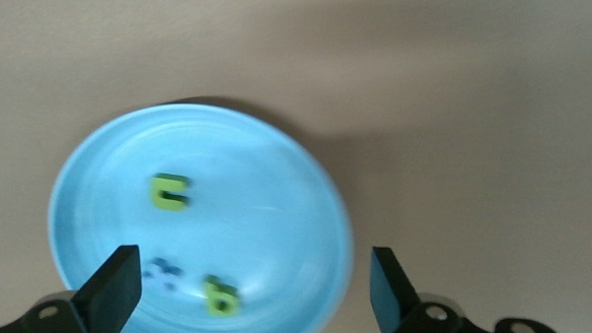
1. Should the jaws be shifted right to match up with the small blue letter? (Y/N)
N
